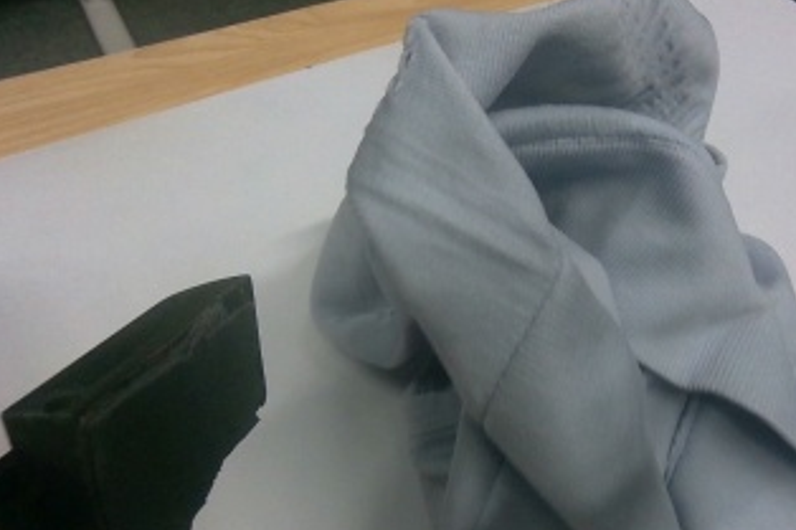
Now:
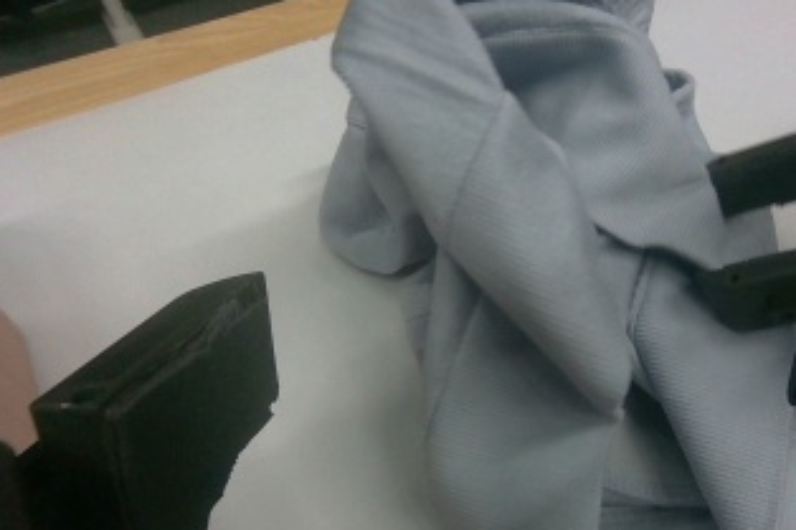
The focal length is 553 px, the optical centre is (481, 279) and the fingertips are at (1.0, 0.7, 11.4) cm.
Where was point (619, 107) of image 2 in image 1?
[671, 229]
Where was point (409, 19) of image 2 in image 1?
[449, 159]
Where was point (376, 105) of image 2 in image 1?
[405, 265]
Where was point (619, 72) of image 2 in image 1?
[675, 190]
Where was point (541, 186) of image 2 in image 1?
[597, 364]
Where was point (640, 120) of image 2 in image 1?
[694, 248]
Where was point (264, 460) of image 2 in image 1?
out of view
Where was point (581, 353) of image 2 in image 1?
out of view
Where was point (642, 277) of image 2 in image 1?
[685, 420]
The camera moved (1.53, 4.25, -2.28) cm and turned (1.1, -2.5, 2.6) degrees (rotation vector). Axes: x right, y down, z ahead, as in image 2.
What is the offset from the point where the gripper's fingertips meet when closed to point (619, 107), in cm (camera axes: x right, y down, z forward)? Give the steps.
Same point in image 1: (671, 229)
Lens distortion: small
With the camera's turn undone = (671, 229) rotated by (-1.1, 2.5, -2.6) degrees = (696, 230)
Disparity in y = 230 - 107 = 123 px
Pixels from centre = 230 - 279 = -49 px
Depth = (focal length * move down - pixels from centre * move ahead) / disparity = (553 * 4.25 - (-49) * (-2.28)) / 123 = (2350.25 - 111.72) / 123 = 2238.53 / 123 = 18.2 cm
Right of the camera = (x - centre x) * depth / focal length = (619 - 481) * 18.2 / 553 = 4.5 cm
Down from the camera = (y - centre y) * depth / focal length = (107 - 279) * 18.2 / 553 = -5.7 cm
From the fingertips = (right, down, depth) - fingertips = (4.5, -5.7, 18.2) - (1.0, 0.7, 11.4) = (3.5, -6.4, 6.8) cm
Would the fingertips close on that exact spot? no
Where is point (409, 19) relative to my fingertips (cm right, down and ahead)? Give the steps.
Same point in image 1: (449, 159)
Lens distortion: small
With the camera's turn undone = (449, 159) rotated by (-1.1, 2.5, -2.6) degrees = (468, 171)
Disparity in y = 171 - 19 = 152 px
Pixels from centre = 171 - 279 = -108 px
Depth = (focal length * move down - pixels from centre * move ahead) / disparity = (553 * 4.25 - (-108) * (-2.28)) / 152 = (2350.25 - 246.24) / 152 = 2104.01 / 152 = 13.8 cm
Right of the camera = (x - centre x) * depth / focal length = (409 - 481) * 13.8 / 553 = -1.8 cm
Down from the camera = (y - centre y) * depth / focal length = (19 - 279) * 13.8 / 553 = -6.5 cm
From the fingertips = (right, down, depth) - fingertips = (-1.8, -6.5, 13.8) - (1.0, 0.7, 11.4) = (-2.8, -7.2, 2.4) cm
Would the fingertips close on that exact spot? no
